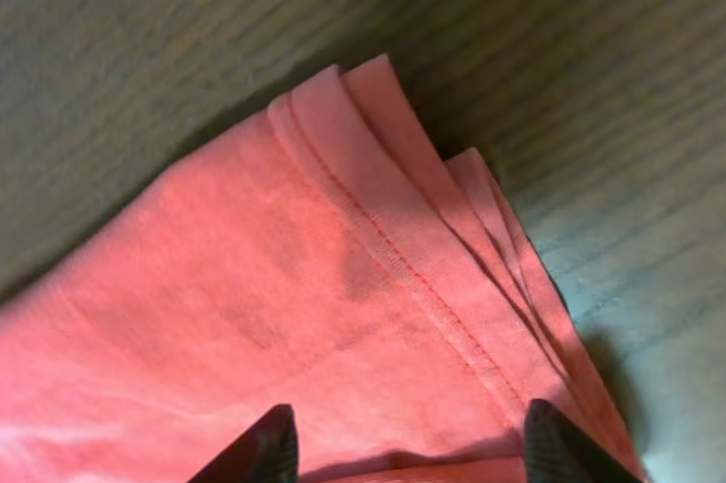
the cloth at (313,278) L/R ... Left.
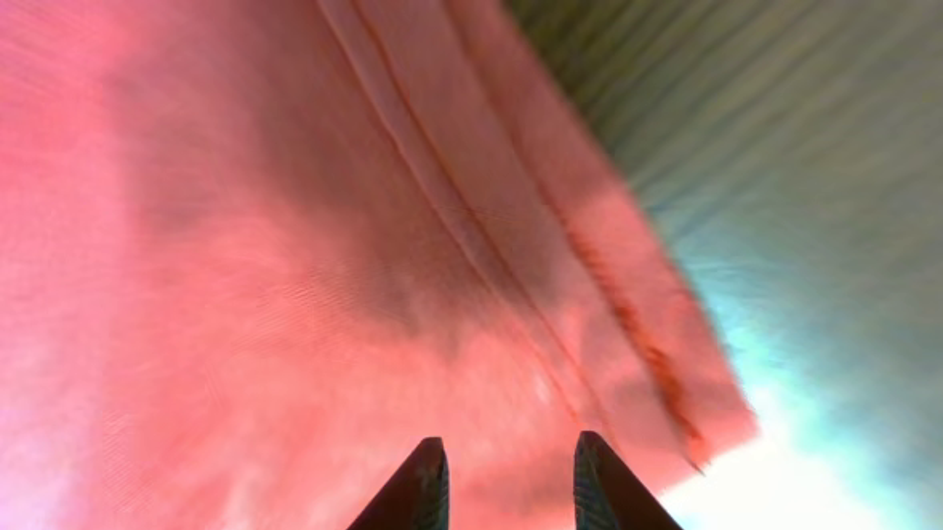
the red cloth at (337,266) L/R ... Left.
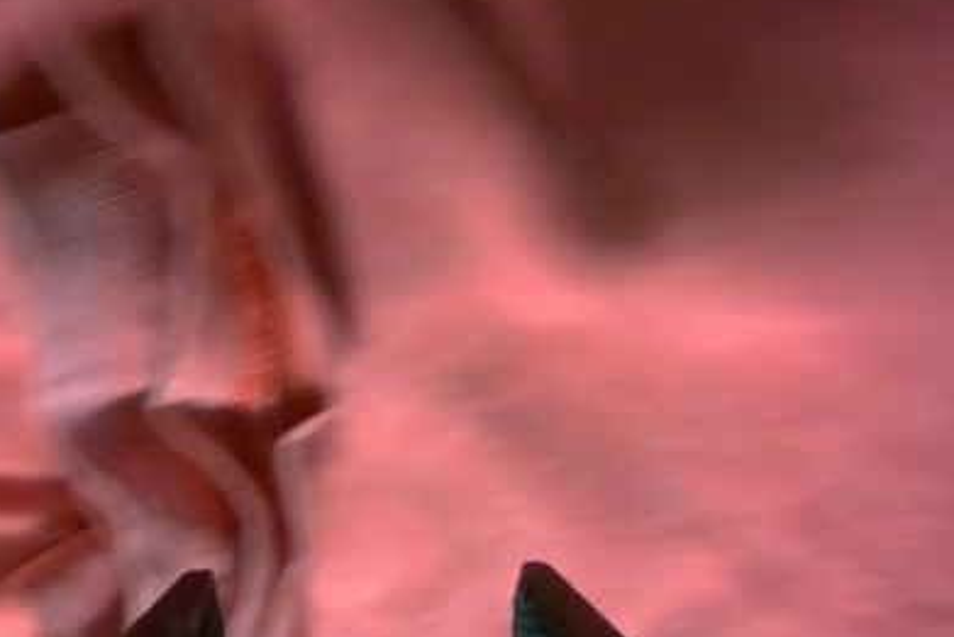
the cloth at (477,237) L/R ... Right.
